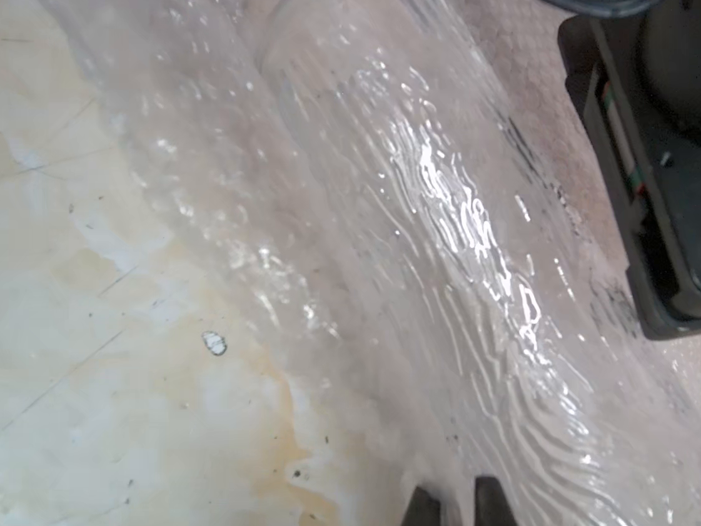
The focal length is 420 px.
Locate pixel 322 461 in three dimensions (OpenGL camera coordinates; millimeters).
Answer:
(-8, -64, -150)

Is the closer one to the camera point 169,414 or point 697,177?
point 697,177

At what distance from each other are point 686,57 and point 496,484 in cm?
9.3

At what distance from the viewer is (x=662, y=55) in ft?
0.26

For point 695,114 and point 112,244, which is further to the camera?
point 112,244

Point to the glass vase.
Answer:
(466, 274)

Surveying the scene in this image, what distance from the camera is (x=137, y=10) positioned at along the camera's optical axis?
0.16 metres

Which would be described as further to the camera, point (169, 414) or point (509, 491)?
point (169, 414)

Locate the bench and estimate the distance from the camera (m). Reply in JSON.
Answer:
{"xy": [10, 298], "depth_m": 0.139}

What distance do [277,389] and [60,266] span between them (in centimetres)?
6.9

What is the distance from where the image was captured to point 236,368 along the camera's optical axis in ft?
0.49

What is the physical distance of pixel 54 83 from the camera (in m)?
0.15

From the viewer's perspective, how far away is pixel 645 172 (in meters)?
0.09

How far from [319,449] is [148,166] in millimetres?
103

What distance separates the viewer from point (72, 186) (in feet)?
0.49

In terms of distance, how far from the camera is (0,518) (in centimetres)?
12.8

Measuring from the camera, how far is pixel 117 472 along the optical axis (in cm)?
13.6

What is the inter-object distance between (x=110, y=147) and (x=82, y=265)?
0.04 m

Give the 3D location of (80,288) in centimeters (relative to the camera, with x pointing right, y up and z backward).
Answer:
(-7.4, -0.7, -14.3)
